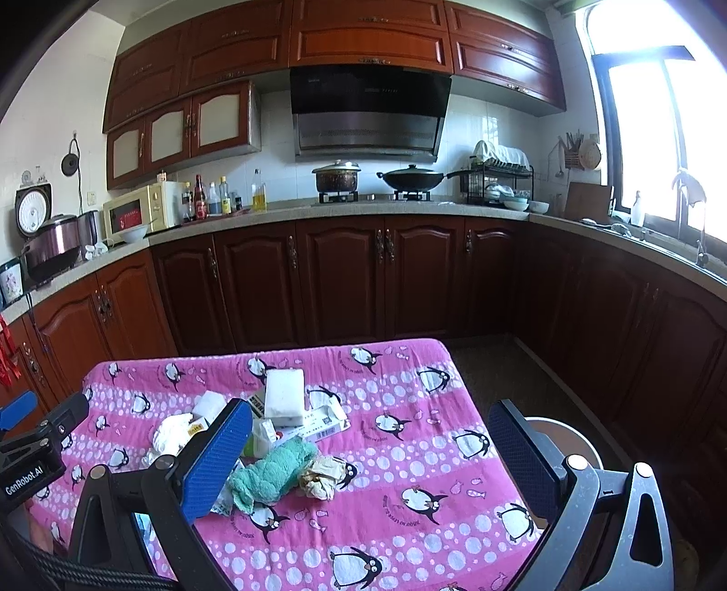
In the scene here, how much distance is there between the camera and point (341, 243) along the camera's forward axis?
4.075 feet

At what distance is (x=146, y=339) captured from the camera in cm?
107.5

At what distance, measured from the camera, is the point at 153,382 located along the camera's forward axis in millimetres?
449

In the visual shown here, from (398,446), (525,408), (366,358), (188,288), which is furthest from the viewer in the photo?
(188,288)

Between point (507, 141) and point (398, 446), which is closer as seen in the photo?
point (398, 446)

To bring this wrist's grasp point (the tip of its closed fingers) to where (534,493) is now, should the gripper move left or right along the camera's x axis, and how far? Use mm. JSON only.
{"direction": "right", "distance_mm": 55}

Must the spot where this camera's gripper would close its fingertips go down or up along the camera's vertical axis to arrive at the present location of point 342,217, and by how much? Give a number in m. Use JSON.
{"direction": "up", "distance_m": 0.503}

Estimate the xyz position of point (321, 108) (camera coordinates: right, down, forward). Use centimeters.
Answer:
(-25.4, -119.9, 122.3)

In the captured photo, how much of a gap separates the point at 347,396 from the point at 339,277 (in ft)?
3.017

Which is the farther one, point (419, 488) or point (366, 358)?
point (366, 358)

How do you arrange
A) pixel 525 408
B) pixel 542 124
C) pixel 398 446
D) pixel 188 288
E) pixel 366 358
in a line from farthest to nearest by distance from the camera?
pixel 542 124 > pixel 188 288 > pixel 525 408 > pixel 366 358 > pixel 398 446

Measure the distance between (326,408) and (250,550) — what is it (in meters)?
0.246

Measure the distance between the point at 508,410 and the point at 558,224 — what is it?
137.2cm

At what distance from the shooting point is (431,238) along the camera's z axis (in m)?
1.278

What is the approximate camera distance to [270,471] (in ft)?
0.908

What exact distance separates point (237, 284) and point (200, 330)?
36.2 centimetres

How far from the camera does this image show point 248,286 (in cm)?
126.9

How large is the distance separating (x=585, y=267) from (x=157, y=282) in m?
2.065

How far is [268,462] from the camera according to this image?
285 millimetres

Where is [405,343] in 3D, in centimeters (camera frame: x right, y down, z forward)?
(7.5, 4.0, 53.2)

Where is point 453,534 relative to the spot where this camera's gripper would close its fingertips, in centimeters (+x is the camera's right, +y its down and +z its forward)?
(9.6, 20.0, 10.7)

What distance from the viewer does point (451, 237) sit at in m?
1.286

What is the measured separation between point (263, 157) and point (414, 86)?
1.007 metres

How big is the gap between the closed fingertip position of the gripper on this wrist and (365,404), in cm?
33.5

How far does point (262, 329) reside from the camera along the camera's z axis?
4.520ft

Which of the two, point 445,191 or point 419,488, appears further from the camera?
point 445,191

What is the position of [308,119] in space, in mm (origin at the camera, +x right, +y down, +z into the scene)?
(-332, -1161, 1274)
